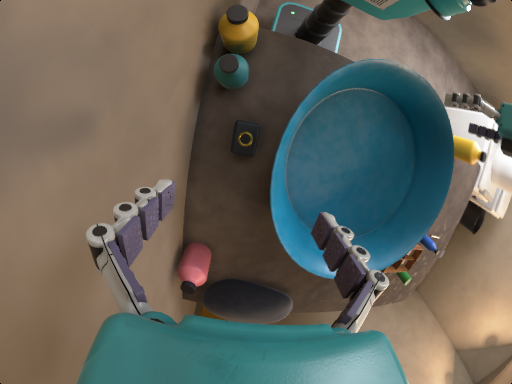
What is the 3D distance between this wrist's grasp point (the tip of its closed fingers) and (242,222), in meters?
0.550

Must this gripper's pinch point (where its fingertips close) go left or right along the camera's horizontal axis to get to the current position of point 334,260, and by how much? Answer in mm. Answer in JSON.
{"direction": "right", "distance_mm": 59}

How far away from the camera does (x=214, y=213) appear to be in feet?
2.196

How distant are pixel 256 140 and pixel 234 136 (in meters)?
0.064

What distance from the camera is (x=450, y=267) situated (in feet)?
6.464

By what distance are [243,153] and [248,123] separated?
8.8 cm

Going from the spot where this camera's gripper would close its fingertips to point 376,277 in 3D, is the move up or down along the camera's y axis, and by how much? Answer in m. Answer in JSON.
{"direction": "down", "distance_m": 0.032}

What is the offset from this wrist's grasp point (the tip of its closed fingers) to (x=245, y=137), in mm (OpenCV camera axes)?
(-23, -168, 382)

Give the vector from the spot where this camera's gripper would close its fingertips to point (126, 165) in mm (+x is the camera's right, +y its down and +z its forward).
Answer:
(-170, -50, 71)

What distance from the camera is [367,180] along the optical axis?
63.7 centimetres

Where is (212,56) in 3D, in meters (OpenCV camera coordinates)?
(-0.130, -0.405, 0.466)

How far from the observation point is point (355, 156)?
600mm

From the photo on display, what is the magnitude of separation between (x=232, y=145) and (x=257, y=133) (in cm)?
7.9

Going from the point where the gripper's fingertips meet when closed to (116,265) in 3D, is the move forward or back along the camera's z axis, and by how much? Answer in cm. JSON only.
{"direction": "back", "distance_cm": 9.3}

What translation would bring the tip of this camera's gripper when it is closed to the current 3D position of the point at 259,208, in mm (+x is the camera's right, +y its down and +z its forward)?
(19, 44, 520)

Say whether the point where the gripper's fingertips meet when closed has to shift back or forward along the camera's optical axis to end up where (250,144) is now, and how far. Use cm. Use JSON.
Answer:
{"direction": "forward", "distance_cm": 39.0}

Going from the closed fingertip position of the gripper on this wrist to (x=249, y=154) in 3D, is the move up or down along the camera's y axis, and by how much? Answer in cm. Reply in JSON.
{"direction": "up", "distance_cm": 12.3}

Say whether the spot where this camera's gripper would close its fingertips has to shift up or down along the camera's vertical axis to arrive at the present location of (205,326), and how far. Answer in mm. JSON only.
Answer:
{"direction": "down", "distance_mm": 20}

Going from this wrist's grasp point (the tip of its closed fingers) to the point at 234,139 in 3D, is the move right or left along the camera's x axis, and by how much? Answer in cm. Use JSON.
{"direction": "left", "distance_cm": 5.4}

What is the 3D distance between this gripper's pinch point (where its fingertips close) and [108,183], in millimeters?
175
